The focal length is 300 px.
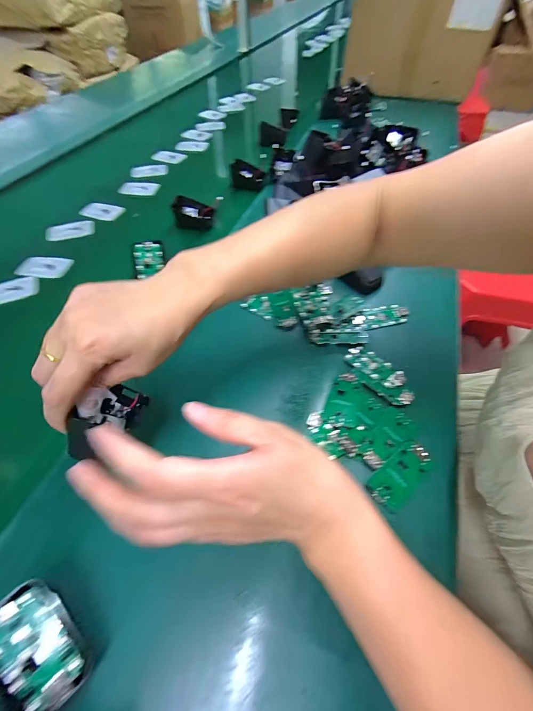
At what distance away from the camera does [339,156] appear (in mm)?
462

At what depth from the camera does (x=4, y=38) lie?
156.9 centimetres

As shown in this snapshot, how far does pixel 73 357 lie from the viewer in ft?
0.586

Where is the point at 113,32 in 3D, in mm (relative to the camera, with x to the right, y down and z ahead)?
(-856, -1805, 1683)

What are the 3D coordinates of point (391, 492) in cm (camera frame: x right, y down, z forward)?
(10.7, 11.6, 25.7)

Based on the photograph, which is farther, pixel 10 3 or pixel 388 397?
pixel 10 3

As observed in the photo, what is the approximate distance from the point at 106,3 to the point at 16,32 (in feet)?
1.931

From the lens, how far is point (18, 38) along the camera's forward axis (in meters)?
1.559

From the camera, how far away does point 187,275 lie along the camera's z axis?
214mm

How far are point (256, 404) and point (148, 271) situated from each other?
0.248 m

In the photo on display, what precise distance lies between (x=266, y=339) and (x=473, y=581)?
29.6 centimetres

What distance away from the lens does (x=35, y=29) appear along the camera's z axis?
1497 mm

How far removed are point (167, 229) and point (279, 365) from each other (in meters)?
0.369

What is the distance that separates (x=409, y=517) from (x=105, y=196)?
692 mm

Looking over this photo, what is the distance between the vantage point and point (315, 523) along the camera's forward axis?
0.533 ft

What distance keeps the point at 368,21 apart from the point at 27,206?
1.022 metres

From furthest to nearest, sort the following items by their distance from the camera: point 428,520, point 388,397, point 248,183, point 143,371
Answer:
point 248,183, point 388,397, point 428,520, point 143,371

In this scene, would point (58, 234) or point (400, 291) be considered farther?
point (58, 234)

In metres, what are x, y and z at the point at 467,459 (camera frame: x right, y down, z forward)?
(0.189, 0.098, 0.283)

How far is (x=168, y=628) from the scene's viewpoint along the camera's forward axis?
21.8cm

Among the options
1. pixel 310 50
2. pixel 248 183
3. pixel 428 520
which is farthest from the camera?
pixel 310 50

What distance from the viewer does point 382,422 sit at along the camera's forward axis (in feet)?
0.955

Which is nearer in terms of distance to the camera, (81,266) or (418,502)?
(418,502)
